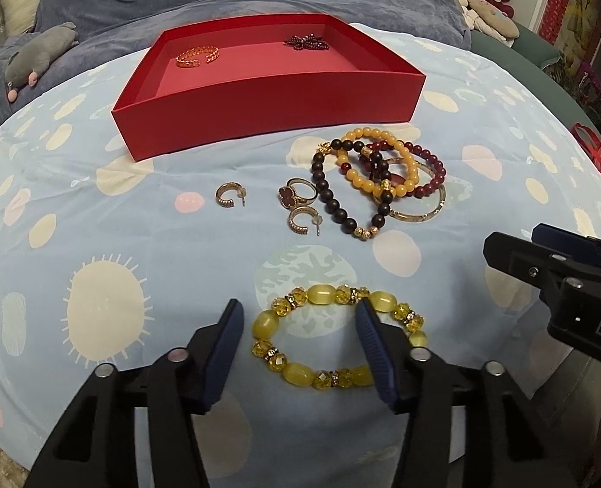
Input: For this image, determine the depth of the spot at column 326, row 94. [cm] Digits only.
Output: 16.9
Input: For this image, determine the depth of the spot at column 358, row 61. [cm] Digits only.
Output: 25.9
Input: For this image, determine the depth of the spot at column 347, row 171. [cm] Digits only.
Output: 16.8
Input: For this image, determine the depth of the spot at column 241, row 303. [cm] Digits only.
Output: 12.7
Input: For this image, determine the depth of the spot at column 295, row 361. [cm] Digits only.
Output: 11.5
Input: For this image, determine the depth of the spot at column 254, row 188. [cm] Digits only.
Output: 16.3
